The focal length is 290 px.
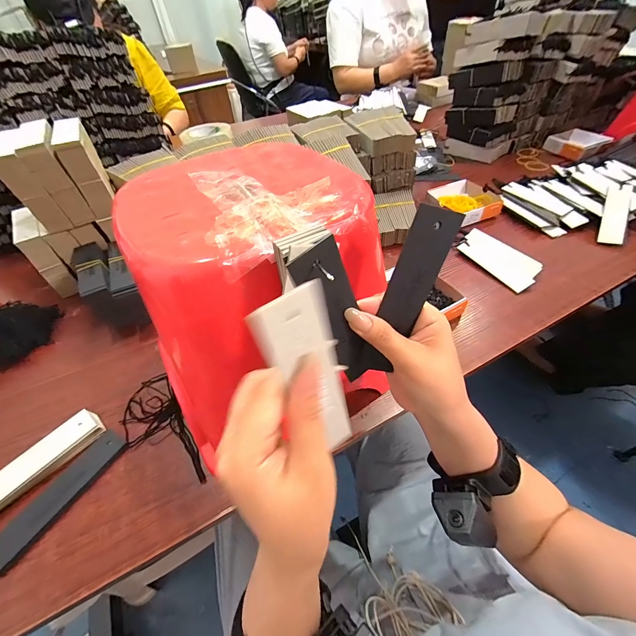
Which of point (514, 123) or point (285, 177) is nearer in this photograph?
point (285, 177)

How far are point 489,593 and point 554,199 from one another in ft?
2.163

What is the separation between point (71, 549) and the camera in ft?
0.857

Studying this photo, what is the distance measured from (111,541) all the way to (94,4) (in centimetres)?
150.1

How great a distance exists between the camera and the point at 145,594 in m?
0.751

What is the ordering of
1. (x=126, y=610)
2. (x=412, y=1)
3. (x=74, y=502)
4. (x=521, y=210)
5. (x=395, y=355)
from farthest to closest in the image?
1. (x=412, y=1)
2. (x=126, y=610)
3. (x=521, y=210)
4. (x=74, y=502)
5. (x=395, y=355)

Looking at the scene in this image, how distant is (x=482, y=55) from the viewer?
26.18 inches

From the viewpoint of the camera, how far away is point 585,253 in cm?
51.5

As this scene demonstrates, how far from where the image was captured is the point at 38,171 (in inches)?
15.17

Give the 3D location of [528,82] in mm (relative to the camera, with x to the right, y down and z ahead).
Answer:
(502, -561, 703)

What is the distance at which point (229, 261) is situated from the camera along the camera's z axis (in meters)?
0.176

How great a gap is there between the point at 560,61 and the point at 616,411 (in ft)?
3.636

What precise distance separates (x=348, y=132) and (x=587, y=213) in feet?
1.551

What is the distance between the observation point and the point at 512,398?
103.6cm

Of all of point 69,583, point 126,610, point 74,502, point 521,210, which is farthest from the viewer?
point 126,610

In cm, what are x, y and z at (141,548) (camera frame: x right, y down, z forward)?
(-15.8, 20.7, 26.4)

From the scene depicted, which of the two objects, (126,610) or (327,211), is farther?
(126,610)

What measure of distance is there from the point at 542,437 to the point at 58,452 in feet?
4.080

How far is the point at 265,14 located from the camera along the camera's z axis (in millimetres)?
1836

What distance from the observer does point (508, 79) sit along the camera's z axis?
0.678m

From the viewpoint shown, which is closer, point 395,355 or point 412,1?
point 395,355

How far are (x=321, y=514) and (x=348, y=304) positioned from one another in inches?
4.71

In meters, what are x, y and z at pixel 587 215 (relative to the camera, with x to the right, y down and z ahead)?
(0.501, -0.190, 0.548)
